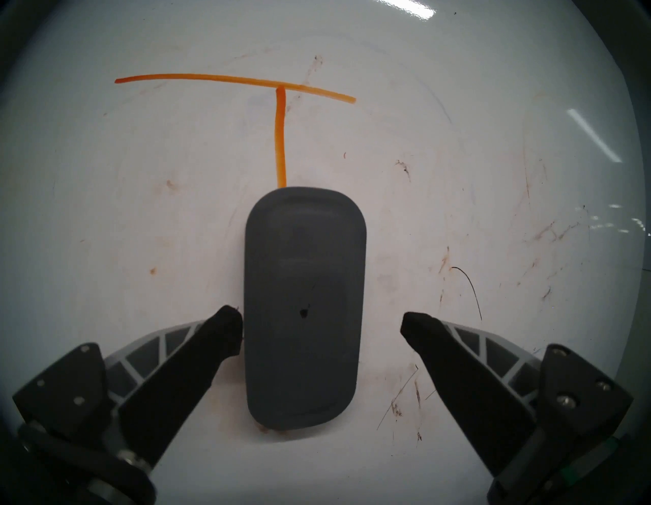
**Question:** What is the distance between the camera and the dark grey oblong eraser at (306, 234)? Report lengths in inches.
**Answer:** It's 4.3 inches away.

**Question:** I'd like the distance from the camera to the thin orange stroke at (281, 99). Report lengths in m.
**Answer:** Maybe 0.122 meters.

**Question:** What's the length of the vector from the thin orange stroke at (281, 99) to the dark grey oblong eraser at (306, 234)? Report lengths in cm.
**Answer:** Looks like 7.4 centimeters.

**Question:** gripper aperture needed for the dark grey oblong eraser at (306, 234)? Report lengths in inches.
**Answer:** Approximately 2.3 inches.

